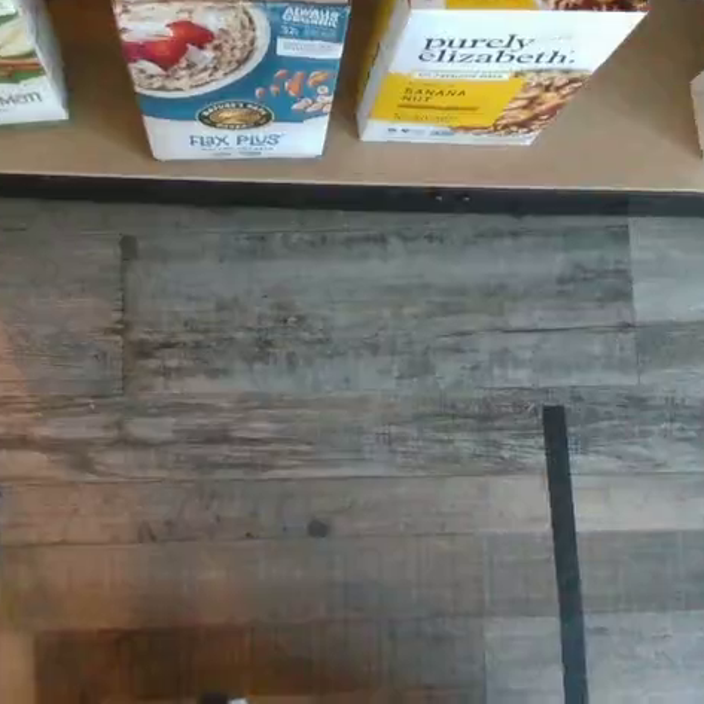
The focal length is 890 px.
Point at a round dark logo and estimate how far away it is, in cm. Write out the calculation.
Position in the image: (224, 115)
Edge pixels: (198, 114), (273, 114)
Apparent size = 273 - 198 = 75 px
Actual size ≈ 4.8 cm
Distance from the camera = focal length × actual size / apparent size = 890 × 4.8 / 75 = 57.0 cm
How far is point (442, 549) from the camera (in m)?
0.718
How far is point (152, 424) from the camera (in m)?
0.717
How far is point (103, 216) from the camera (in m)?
0.733
